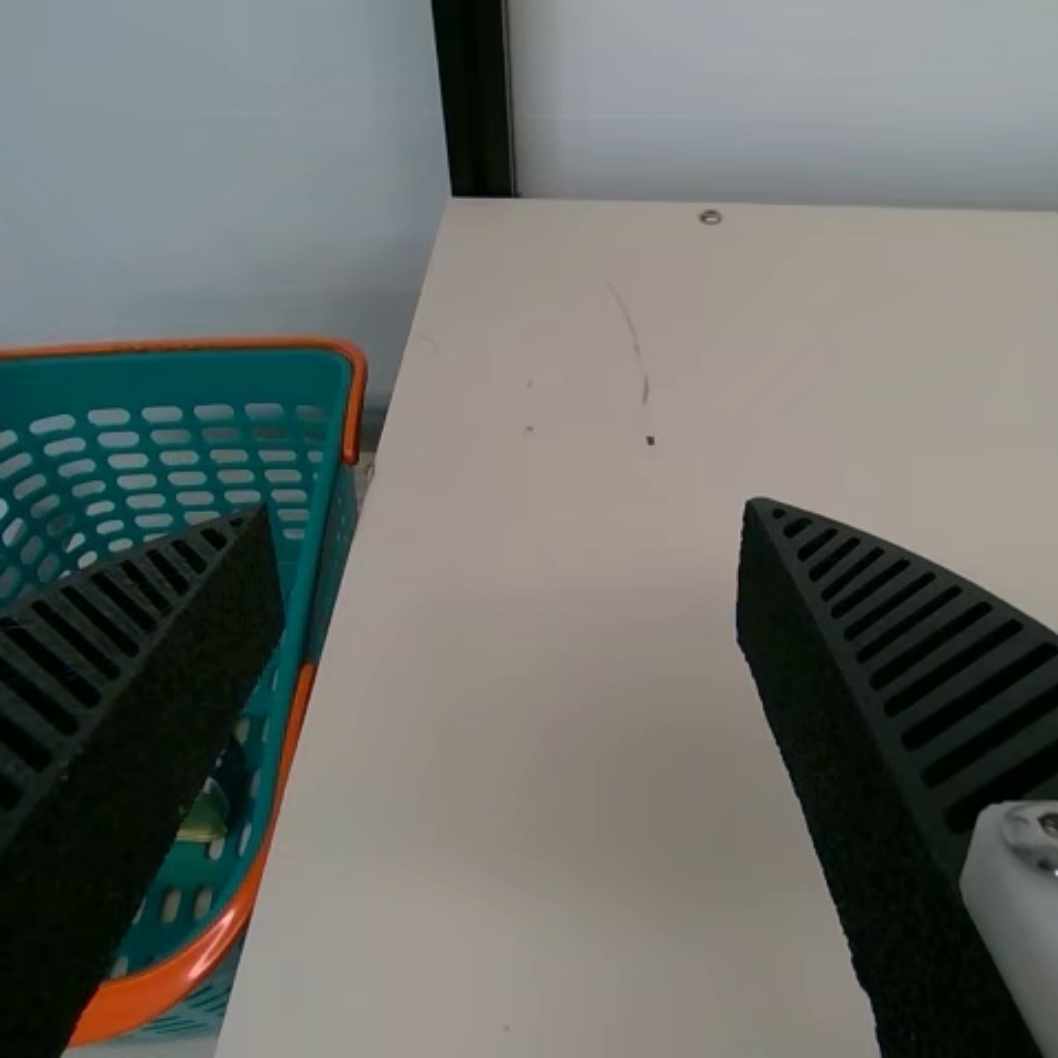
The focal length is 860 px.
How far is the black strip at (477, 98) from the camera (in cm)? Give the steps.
Real size ≈ 4.0 cm
Edges: (442, 100), (508, 97)
Size in the image = √((508 − 442)² + (100 − 97)²) = 66 px
Depth = focal length × real size ÷ size in the image = 860 × 4.0 ÷ 66 = 52.1 cm
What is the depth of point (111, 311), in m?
0.69
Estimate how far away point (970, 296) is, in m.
0.49
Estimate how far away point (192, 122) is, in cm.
57.7
